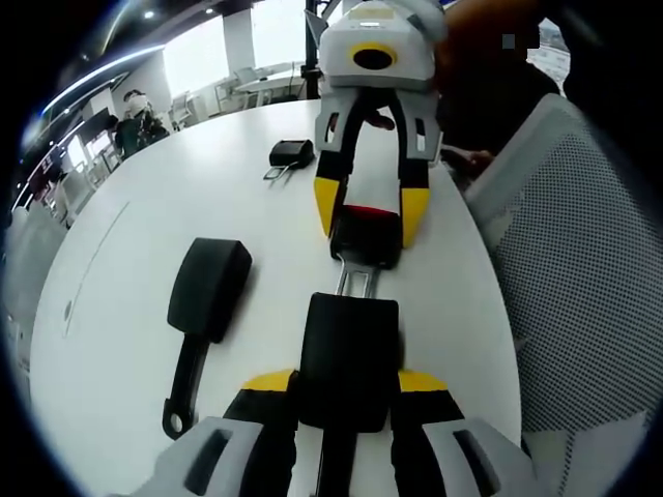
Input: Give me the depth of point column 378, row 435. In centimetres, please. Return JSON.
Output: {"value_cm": 9.8}
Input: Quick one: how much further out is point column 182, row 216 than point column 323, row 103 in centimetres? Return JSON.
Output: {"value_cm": 7.0}
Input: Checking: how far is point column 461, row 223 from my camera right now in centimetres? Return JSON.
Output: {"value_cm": 19.5}
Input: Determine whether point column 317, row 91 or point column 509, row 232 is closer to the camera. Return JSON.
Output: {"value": "point column 509, row 232"}
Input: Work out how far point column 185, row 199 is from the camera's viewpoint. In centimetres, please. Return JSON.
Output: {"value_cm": 23.3}
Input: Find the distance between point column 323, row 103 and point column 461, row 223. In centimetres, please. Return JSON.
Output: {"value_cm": 17.0}
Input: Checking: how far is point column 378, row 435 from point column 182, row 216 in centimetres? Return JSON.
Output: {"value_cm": 28.9}
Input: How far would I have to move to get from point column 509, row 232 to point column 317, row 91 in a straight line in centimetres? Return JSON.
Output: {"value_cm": 95.5}
